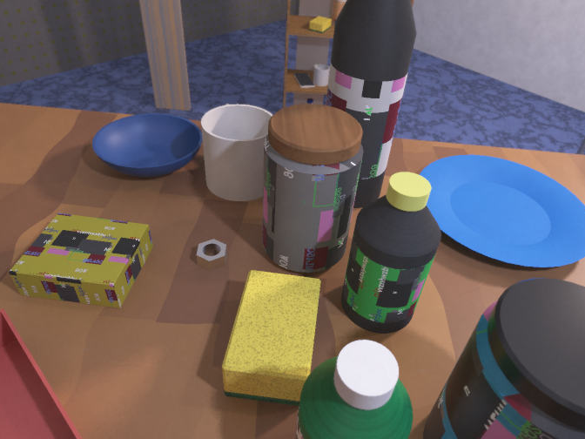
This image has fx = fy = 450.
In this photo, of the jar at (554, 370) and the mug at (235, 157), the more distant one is the mug.
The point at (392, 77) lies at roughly 16.0 inches from the camera.
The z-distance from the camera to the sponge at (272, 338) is 12.8 inches.
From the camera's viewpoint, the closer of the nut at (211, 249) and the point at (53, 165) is the nut at (211, 249).
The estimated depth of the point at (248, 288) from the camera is 14.1 inches.
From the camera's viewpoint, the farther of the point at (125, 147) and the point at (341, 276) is the point at (125, 147).
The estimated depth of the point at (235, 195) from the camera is 19.6 inches.
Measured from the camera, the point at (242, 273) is 16.6 inches away.
